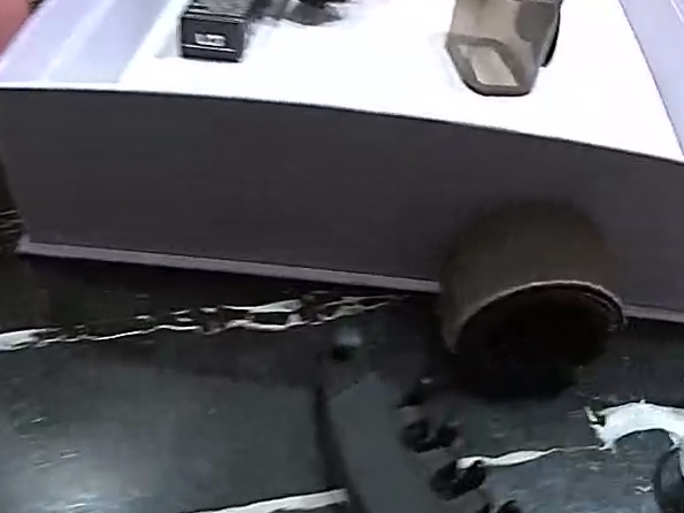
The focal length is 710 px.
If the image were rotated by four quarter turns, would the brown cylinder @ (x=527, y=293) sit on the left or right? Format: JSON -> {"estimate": "right"}
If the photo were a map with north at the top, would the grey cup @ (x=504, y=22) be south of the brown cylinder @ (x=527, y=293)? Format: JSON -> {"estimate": "no"}
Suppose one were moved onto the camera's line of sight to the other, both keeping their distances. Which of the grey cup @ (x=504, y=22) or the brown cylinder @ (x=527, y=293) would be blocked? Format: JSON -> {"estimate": "the grey cup"}
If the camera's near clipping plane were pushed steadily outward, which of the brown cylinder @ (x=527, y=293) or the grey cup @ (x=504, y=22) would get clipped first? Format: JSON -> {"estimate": "the brown cylinder"}
